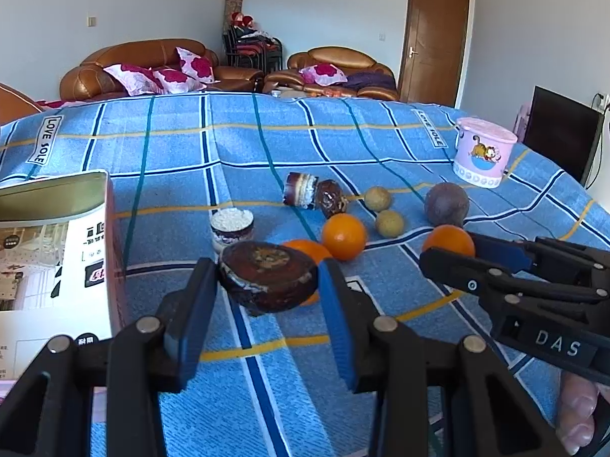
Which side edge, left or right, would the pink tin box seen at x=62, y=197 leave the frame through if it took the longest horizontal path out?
right
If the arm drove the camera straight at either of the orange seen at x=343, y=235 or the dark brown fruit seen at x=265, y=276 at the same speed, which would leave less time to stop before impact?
the dark brown fruit
